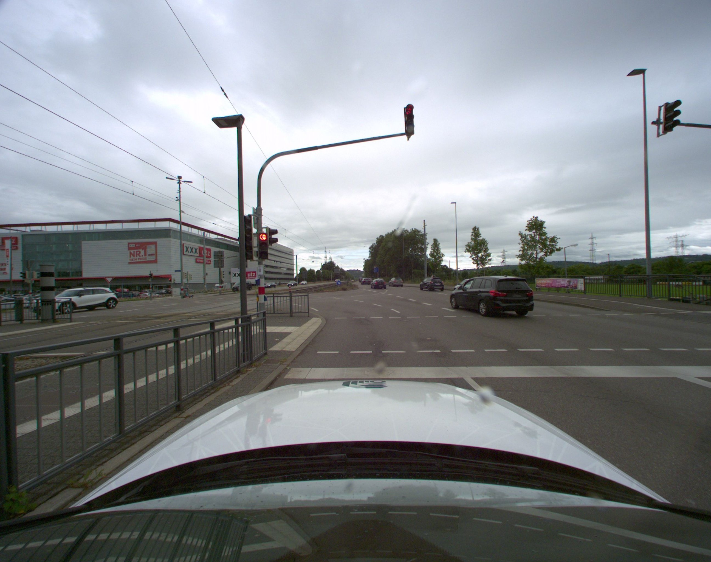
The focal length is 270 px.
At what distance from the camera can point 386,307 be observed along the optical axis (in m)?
14.3

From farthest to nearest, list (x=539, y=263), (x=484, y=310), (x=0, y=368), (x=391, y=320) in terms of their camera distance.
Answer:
(x=539, y=263), (x=484, y=310), (x=391, y=320), (x=0, y=368)

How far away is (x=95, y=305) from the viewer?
18.7 meters

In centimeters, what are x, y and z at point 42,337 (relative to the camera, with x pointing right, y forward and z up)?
(-973, 815, -175)

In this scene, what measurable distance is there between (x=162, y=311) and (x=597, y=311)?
21965mm

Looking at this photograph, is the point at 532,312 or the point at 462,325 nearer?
the point at 462,325

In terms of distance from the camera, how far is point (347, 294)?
84.6ft

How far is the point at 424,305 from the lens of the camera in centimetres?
1544

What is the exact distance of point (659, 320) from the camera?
9.00m

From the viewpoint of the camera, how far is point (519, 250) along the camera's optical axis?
26236 mm

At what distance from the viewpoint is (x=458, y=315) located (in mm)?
10967

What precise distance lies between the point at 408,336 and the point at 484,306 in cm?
503

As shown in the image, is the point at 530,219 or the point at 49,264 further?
the point at 530,219

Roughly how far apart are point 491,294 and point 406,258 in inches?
2085

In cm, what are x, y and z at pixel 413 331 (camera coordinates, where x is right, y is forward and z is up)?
(156, 781, -150)

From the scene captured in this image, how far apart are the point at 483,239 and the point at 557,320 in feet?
93.0

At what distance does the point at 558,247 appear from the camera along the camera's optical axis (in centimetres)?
2371

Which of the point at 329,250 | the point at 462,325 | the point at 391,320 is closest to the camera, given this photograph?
the point at 462,325

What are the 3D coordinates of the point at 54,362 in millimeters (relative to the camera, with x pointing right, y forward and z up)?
(-6223, 5410, -1668)

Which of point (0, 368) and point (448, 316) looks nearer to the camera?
point (0, 368)

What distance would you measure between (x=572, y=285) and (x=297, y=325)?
20383mm

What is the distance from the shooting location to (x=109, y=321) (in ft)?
37.2

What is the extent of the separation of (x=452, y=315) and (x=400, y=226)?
64.1 m
